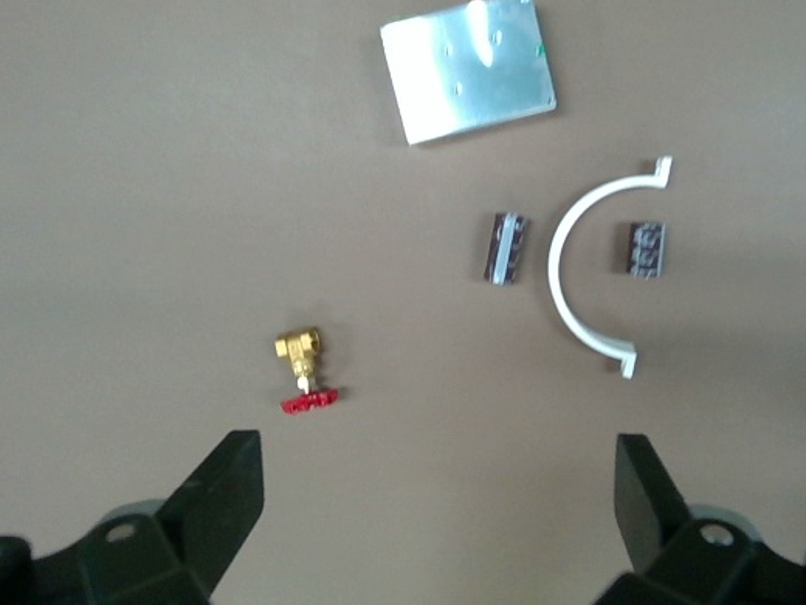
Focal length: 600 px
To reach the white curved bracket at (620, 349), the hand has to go right.
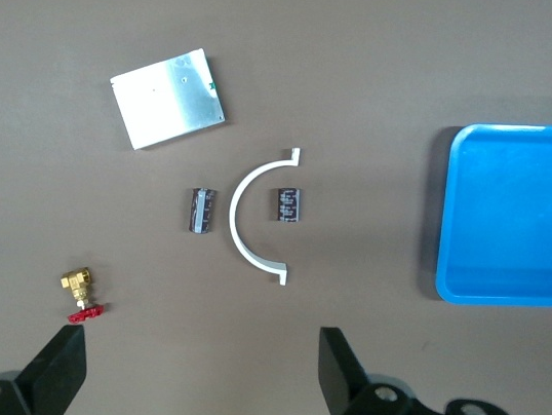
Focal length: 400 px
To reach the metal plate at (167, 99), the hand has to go left.
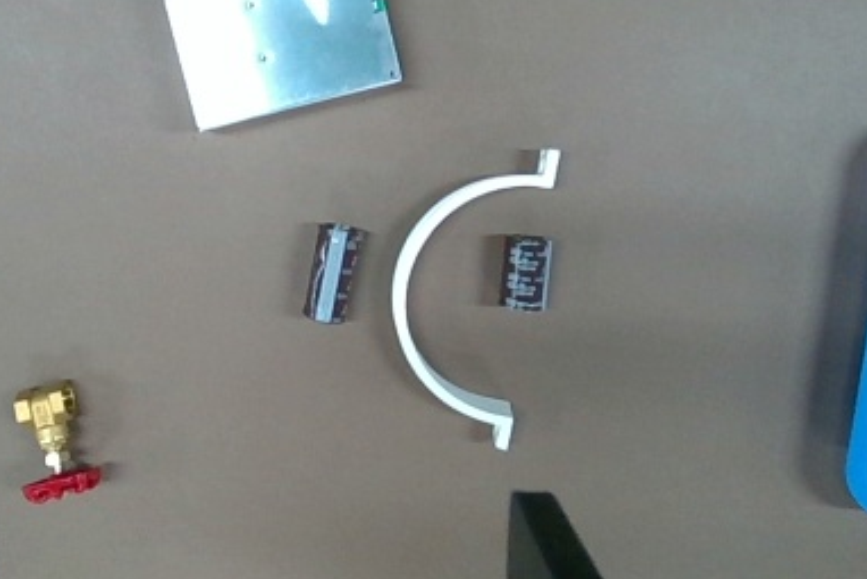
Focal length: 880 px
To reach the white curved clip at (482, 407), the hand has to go right.
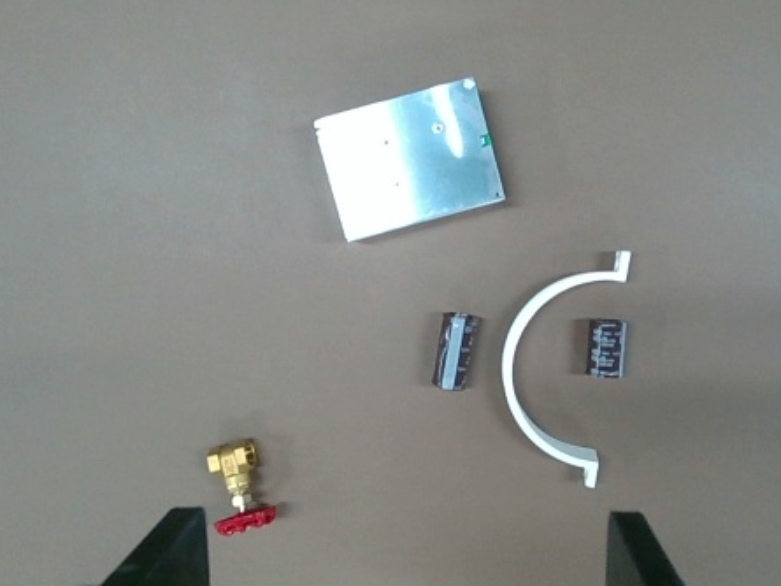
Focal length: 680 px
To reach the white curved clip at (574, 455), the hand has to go right.
